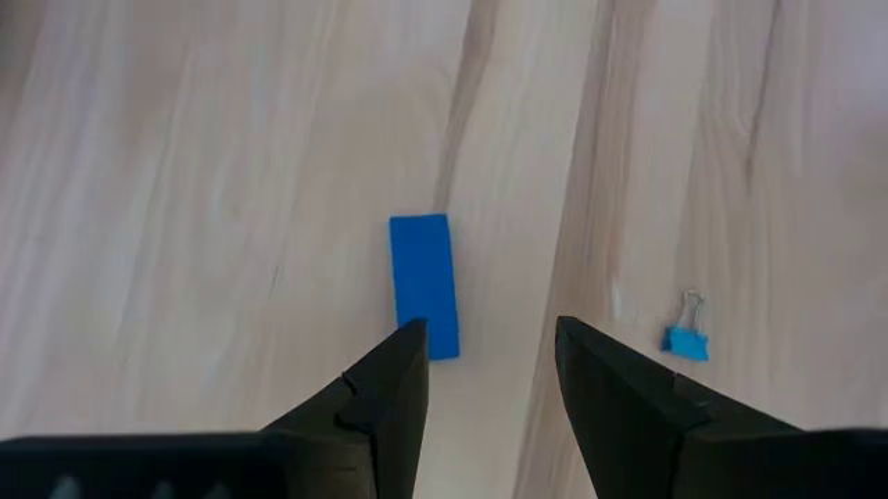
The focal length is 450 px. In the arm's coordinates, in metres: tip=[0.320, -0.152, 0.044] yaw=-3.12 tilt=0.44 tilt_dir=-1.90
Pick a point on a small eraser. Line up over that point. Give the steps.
Small eraser: at (423, 284)
Going straight down, the gripper lands at: (457, 318)
Offset right in the image ≈ -0.012 m
Offset up in the image ≈ 0.011 m
Image right, in the arm's axes = (cos(yaw), sin(yaw)) = (cos(-3.12), sin(-3.12)) = (-1.000, -0.022)
Image up, in the arm's axes = (-sin(yaw), cos(yaw)) = (0.022, -1.000)
Move = offset right * image right + offset up * image up = -0.012 * (-1.000, -0.022) + 0.011 * (0.022, -1.000) = (0.012, -0.011) m
Target = tip + move = (0.320, -0.152) + (0.012, -0.011) = (0.332, -0.163) m
Distance to move = sqrt(0.012^2 + (-0.011)^2) = 0.016 m
Lined up already (within 0.02 m)? 0.016 < 0.02, so yes
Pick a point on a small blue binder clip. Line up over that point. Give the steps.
Small blue binder clip: at (686, 337)
Going straight down, the gripper lands at: (457, 318)
Offset right in the image ≈ 0.086 m
Offset up in the image ≈ -0.009 m
Image right, in the arm's axes = (cos(yaw), sin(yaw)) = (cos(-3.12), sin(-3.12)) = (-1.000, -0.022)
Image up, in the arm's axes = (-sin(yaw), cos(yaw)) = (0.022, -1.000)
Move = offset right * image right + offset up * image up = 0.086 * (-1.000, -0.022) + (-0.009) * (0.022, -1.000) = (-0.086, 0.007) m
Target = tip + move = (0.320, -0.152) + (-0.086, 0.007) = (0.234, -0.145) m
Distance to move = sqrt((-0.086)^2 + 0.007^2) = 0.086 m
Lined up already (within 0.02 m)? 0.086 >= 0.02, so no
